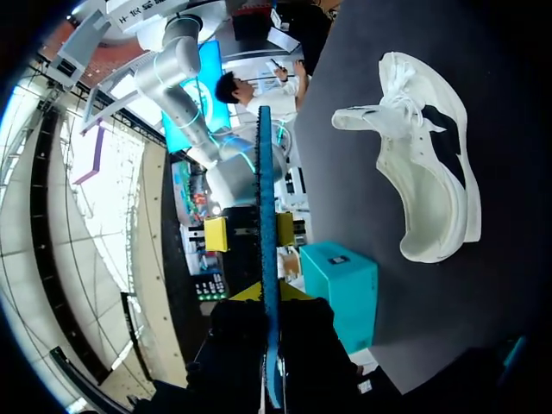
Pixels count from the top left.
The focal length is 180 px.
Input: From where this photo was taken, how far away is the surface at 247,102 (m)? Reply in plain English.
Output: Roughly 1.14 meters.
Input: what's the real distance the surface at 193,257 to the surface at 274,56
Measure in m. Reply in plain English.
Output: Close to 6.25 meters.
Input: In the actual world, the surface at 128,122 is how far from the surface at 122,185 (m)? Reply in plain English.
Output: Roughly 1.77 meters in a straight line.
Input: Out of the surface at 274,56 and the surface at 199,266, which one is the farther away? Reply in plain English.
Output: The surface at 199,266, by depth.
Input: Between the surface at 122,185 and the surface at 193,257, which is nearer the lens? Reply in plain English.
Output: The surface at 122,185.
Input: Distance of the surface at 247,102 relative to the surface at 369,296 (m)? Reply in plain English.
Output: roughly 1.33 meters
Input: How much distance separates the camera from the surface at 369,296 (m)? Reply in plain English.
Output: Depth: 0.39 meters.
